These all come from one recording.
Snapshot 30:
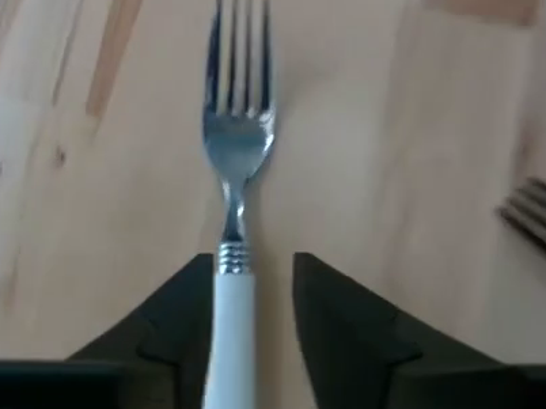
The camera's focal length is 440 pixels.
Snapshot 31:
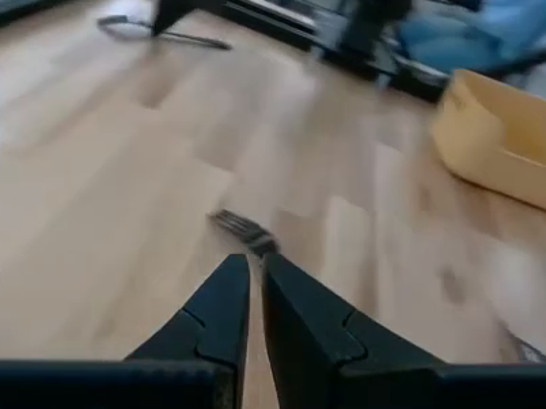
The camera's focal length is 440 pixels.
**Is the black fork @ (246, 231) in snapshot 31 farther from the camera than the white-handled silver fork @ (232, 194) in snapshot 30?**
Yes

